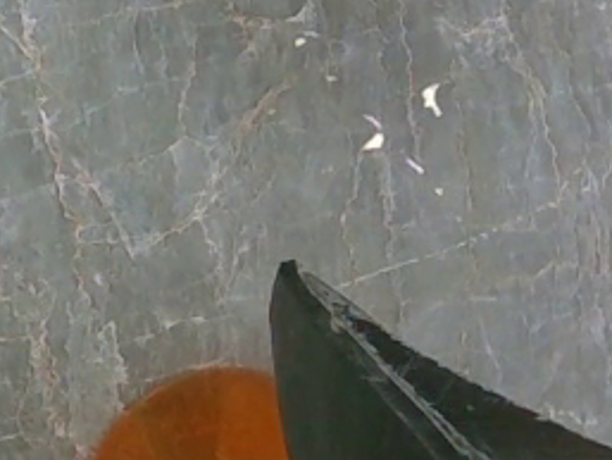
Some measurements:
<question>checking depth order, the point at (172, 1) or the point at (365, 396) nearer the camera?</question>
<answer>the point at (365, 396)</answer>
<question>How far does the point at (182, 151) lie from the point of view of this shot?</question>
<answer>31.3cm</answer>
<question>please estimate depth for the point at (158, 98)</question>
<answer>30.7cm</answer>
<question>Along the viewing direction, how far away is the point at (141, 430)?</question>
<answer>31.4cm</answer>
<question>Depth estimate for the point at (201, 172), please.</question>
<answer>31.8cm</answer>
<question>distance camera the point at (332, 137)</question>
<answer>33.7cm</answer>
